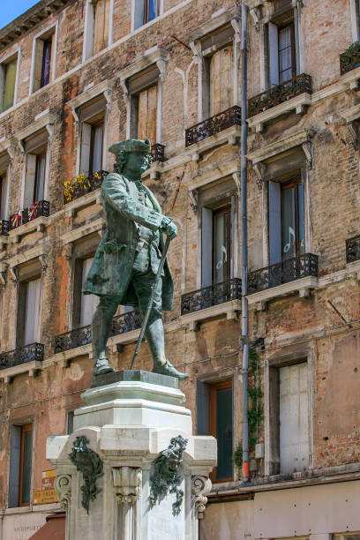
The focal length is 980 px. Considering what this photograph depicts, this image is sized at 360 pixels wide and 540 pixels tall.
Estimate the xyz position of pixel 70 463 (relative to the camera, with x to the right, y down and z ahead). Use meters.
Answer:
(-0.95, 1.68, 8.50)

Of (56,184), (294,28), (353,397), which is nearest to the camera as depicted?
(353,397)

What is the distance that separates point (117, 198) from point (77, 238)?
50.1 ft

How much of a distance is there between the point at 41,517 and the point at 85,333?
434 cm

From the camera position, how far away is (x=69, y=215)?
24641 mm

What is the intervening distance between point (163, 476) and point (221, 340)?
11.3m

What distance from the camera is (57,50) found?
2745cm

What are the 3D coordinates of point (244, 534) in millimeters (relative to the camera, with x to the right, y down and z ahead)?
(1189, 4847, 18016)

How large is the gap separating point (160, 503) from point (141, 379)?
41.7 inches

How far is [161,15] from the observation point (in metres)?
23.7

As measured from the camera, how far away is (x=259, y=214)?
1944cm

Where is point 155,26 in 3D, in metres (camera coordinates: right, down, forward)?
(-0.59, -5.91, 23.78)

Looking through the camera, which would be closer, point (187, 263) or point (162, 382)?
point (162, 382)

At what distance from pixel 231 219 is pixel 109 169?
185 inches

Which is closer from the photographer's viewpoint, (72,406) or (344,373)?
(344,373)

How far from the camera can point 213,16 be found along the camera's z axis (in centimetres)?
2170

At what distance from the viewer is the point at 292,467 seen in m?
17.8

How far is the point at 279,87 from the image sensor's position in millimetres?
19547

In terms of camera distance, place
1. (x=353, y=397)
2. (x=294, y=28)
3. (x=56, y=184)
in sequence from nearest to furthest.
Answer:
1. (x=353, y=397)
2. (x=294, y=28)
3. (x=56, y=184)

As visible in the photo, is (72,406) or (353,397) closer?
(353,397)

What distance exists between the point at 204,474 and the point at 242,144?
12228 mm

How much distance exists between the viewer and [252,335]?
743 inches

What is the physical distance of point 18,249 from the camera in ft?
86.7
